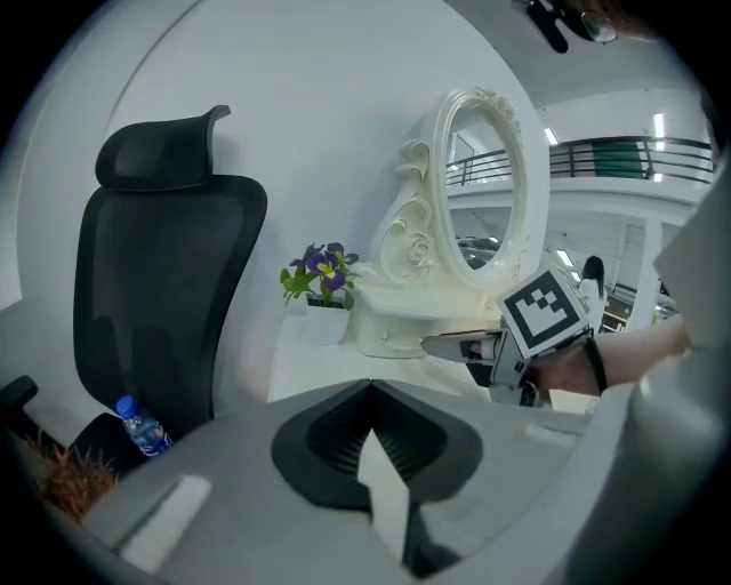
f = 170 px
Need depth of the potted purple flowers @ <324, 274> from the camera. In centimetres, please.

22.3 centimetres

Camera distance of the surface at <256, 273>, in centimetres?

32.6 centimetres

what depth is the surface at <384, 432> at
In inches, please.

3.4 inches

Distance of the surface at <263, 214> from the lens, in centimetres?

22.1 centimetres

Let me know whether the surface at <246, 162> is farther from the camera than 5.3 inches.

Yes

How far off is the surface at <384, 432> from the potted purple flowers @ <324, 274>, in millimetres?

186 millimetres

